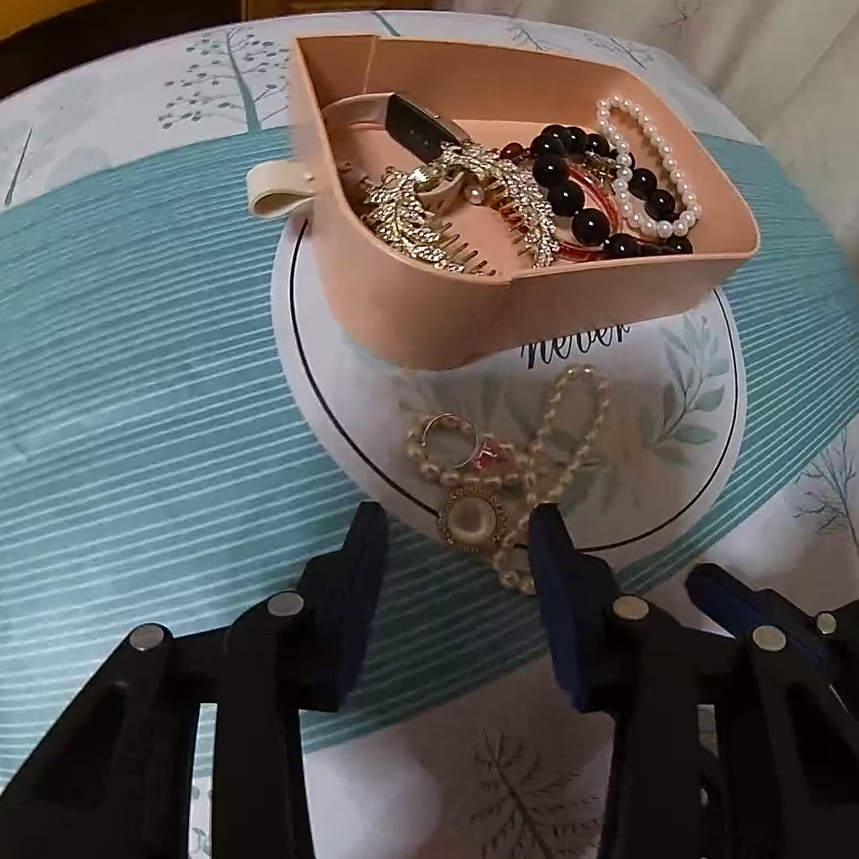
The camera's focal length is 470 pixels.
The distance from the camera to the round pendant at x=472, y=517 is 136 millimeters.
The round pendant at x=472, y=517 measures 20 millimeters across.
